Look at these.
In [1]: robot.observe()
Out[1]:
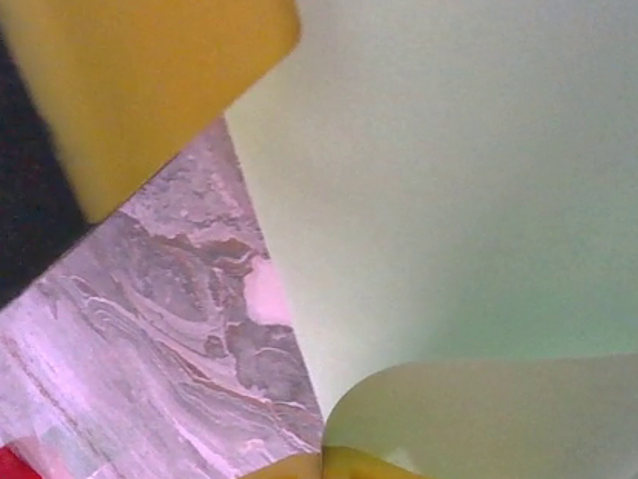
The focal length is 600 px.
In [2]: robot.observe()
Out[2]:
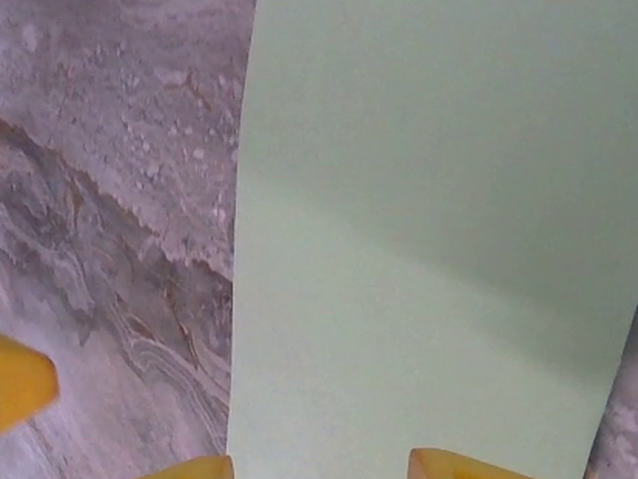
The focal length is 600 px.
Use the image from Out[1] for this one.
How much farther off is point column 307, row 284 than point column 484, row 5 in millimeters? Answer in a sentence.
I'd say 44 millimetres.
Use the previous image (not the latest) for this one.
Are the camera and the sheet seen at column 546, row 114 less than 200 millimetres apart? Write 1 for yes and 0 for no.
1
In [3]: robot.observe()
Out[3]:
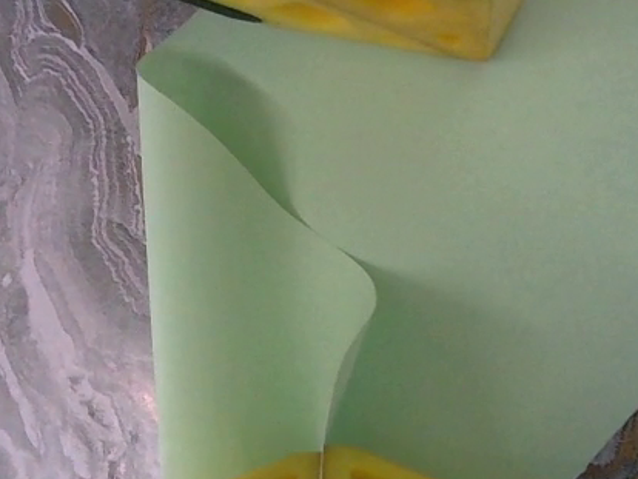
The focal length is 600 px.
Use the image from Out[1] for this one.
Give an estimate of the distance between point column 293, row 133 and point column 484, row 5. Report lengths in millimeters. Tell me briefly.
Around 39 millimetres, point to point.
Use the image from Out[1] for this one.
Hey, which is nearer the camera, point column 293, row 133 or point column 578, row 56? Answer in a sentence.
Point column 578, row 56 is closer to the camera.
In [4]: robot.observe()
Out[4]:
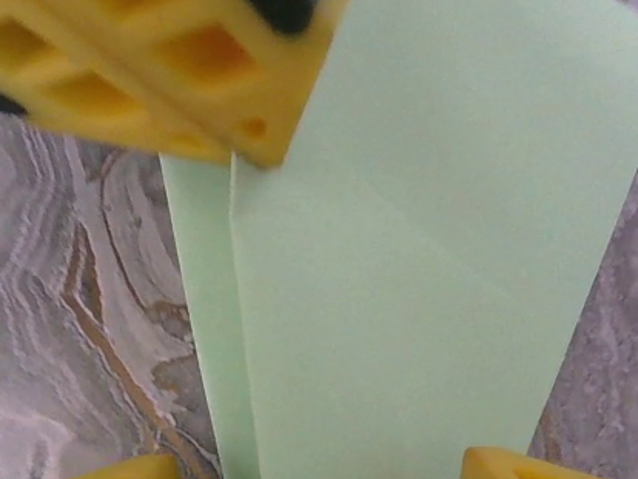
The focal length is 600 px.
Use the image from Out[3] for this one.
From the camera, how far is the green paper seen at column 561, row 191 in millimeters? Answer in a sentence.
The green paper seen at column 561, row 191 sits about 88 millimetres away.
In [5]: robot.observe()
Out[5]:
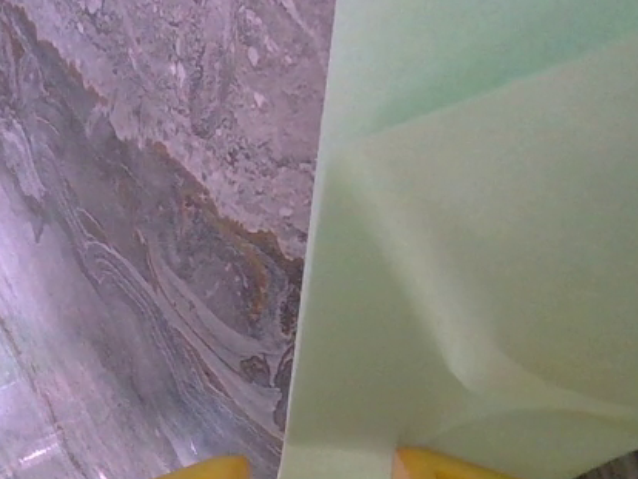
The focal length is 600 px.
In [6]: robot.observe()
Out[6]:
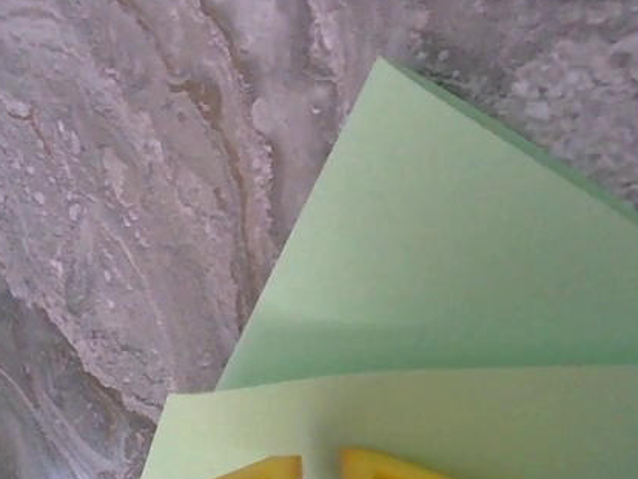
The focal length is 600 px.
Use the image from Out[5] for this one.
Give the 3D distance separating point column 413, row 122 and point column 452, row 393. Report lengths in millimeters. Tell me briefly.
~36 millimetres
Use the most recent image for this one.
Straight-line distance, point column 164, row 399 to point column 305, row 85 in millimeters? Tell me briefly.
81 millimetres
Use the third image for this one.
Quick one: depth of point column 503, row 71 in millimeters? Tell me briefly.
Maybe 92 millimetres.
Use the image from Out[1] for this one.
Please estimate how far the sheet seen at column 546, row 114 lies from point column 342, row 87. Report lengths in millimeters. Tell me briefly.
Close to 31 millimetres.
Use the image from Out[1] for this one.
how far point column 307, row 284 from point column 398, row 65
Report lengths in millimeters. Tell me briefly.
Roughly 48 millimetres in a straight line.
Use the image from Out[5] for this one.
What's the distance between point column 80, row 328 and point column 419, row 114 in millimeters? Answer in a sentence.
They're about 142 millimetres apart.
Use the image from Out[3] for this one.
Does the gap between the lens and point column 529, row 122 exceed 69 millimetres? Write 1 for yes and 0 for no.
1
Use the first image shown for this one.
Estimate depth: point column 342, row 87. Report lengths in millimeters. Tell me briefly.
Approximately 91 millimetres.
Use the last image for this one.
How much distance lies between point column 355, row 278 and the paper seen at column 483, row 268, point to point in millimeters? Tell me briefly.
About 22 millimetres apart.
